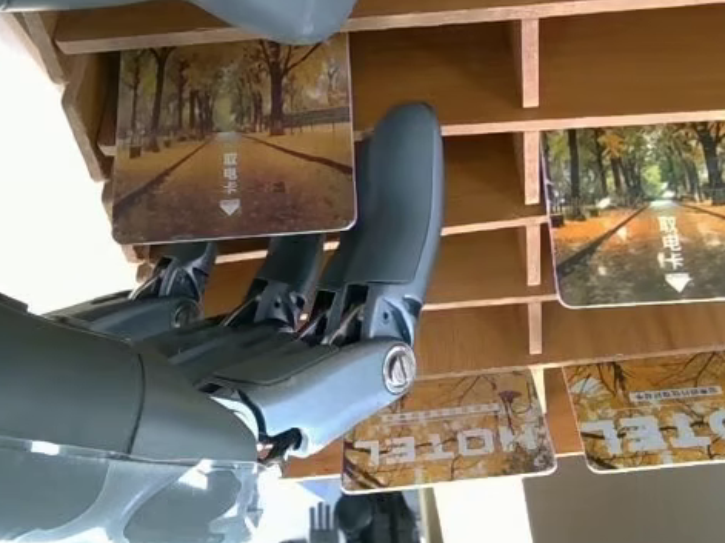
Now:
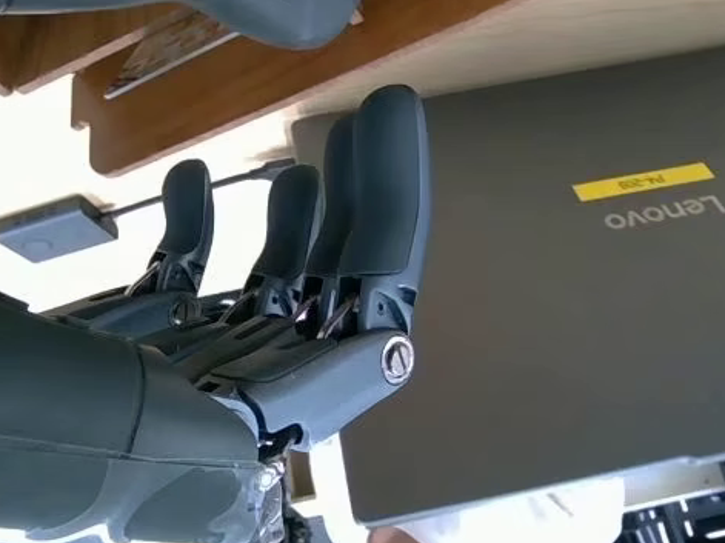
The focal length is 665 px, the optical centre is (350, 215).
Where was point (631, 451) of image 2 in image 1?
out of view
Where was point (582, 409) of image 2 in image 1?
out of view
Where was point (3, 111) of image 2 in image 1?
hidden
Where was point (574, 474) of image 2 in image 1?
out of view
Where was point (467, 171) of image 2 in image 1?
hidden
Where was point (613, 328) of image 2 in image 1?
out of view
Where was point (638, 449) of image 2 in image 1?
out of view
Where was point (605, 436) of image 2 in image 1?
out of view
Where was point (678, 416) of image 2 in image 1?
out of view
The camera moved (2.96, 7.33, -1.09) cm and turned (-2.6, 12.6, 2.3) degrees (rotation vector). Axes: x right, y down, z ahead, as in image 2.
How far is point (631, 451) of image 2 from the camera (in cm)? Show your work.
In image 1: out of view, so can't triangulate
Estimated depth ≈ 24.1 cm
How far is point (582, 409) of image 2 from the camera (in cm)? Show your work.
In image 1: out of view, so can't triangulate
Estimated depth ≈ 25.5 cm
